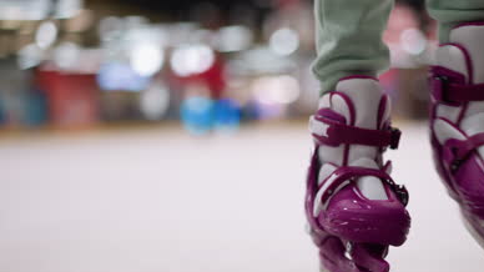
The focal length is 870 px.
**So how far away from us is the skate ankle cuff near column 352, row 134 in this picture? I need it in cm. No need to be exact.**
Roughly 95cm.

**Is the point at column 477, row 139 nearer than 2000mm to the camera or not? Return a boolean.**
True

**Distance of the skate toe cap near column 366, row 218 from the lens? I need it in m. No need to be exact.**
Around 0.88m.

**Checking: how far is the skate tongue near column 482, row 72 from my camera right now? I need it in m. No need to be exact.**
0.95m from the camera.

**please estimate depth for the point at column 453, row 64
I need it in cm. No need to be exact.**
The camera is 97cm from the point at column 453, row 64.

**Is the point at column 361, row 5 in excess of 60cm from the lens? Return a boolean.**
True

